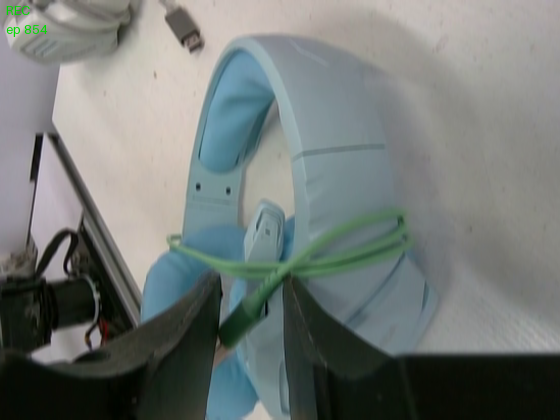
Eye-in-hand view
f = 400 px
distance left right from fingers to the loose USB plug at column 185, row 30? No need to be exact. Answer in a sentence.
The side-to-side move that centers the gripper on the loose USB plug at column 185, row 30 is 6cm left.
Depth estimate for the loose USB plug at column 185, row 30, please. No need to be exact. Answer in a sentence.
Judging by eye, the loose USB plug at column 185, row 30 is 32cm from the camera.
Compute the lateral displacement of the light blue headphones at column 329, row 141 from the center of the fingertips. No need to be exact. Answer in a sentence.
Laterally, the light blue headphones at column 329, row 141 lie away from the gripper tips by 3cm right.
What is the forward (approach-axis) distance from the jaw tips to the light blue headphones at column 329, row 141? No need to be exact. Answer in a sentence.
The forward distance from the fingertips along the tool axis to the light blue headphones at column 329, row 141 is 4cm.
